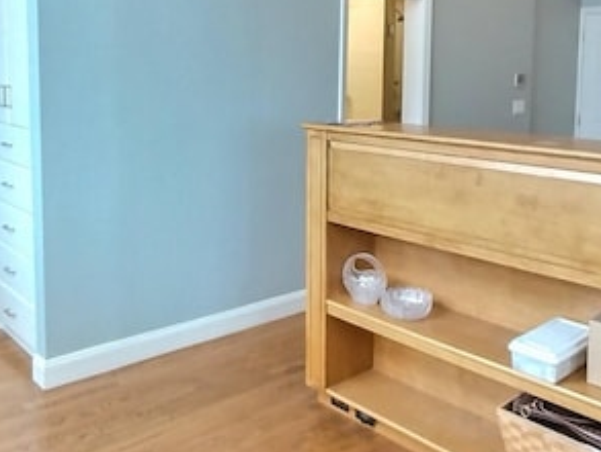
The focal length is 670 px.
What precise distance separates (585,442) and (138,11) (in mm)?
2664

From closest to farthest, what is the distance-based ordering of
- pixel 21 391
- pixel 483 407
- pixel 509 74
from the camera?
pixel 483 407 → pixel 21 391 → pixel 509 74

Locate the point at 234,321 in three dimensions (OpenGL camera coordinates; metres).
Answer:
(-0.36, -0.53, -3.95)

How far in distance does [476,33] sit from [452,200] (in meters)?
3.05

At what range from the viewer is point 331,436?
289 centimetres

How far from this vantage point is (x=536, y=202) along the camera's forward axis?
6.89 feet

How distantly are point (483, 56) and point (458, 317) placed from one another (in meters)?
2.98

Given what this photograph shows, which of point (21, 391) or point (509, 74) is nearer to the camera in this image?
point (21, 391)

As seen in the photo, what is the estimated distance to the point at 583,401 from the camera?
2.07 metres

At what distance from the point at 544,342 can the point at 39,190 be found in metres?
2.27

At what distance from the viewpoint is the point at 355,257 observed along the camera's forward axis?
118 inches

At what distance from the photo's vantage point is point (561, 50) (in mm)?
5858

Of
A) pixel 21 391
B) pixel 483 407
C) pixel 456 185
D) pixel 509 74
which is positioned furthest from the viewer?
pixel 509 74

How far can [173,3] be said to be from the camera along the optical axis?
3361mm

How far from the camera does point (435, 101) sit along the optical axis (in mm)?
4788

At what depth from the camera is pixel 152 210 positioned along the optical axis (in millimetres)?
3530

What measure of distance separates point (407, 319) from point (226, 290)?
1469 millimetres

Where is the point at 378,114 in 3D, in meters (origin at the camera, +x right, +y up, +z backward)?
(0.74, 1.05, -6.16)

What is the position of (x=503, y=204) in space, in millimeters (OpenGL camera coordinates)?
(678, 75, -2200)

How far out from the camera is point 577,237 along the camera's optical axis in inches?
79.0

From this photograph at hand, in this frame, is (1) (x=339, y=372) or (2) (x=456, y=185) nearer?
(2) (x=456, y=185)

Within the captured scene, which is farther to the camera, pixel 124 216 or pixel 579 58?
pixel 579 58

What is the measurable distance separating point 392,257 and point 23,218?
1843mm
